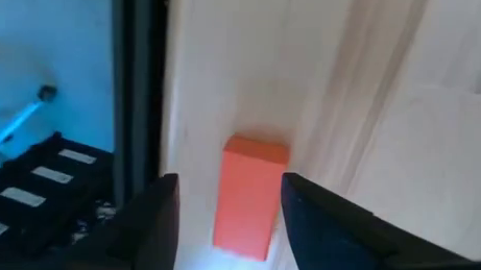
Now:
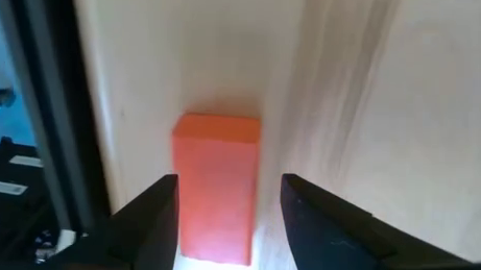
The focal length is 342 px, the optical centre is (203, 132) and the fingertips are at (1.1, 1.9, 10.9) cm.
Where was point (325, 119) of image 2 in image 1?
[339, 153]
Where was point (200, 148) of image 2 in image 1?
[243, 163]
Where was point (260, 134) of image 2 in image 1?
[289, 158]
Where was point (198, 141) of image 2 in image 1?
[242, 157]
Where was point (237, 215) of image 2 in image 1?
[263, 217]
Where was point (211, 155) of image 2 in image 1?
[251, 168]
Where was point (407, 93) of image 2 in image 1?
[402, 143]
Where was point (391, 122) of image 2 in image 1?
[389, 163]
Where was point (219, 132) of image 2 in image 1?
[258, 152]
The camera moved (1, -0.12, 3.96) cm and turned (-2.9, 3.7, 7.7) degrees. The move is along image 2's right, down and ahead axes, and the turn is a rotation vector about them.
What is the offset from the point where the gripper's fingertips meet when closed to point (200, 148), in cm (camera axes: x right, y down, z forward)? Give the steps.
Match in image 1: (243, 163)
Lens distortion: small
Corrected for the turn = (243, 163) rotated by (2.9, -3.7, -7.7) degrees = (223, 141)
Disparity in x = 223 - 200 = 23 px
Pixels from centre = 223 - 203 = 20 px
Depth = (focal length × move right - pixels from centre × move ahead) / disparity = (342 × 1 - 20 × 3.96) / 23 = (342 - 79.2) / 23 = 262.8 / 23 = 11.4 cm
Right of the camera = (x - centre x) × depth / focal length = (200 - 203) × 11.4 / 342 = -0.1 cm
Down from the camera = (y - centre y) × depth / focal length = (148 - 132) × 11.4 / 342 = 0.5 cm
Offset = (right, down, depth) - fingertips = (-0.1, 0.5, 11.4) - (1.1, 1.9, 10.9) = (-1.2, -1.4, 0.5) cm
If I closed now, would that point be between the fingertips? maybe
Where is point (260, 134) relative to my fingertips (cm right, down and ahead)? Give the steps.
Match in image 1: (289, 158)
Lens distortion: small
Corrected for the turn = (289, 158) rotated by (2.9, -3.7, -7.7) degrees = (267, 130)
Disparity in x = 267 - 260 = 7 px, too small to triangulate
Depth ≈ 11.8 cm
Right of the camera = (x - centre x) × depth / focal length = (260 - 203) × 11.8 / 342 = 2.0 cm
Down from the camera = (y - centre y) × depth / focal length = (134 - 132) × 11.8 / 342 = 0.1 cm
Offset = (right, down, depth) - fingertips = (2.0, 0.1, 11.8) - (1.1, 1.9, 10.9) = (0.9, -1.8, 0.9) cm
If I closed now, would that point be between the fingertips? maybe
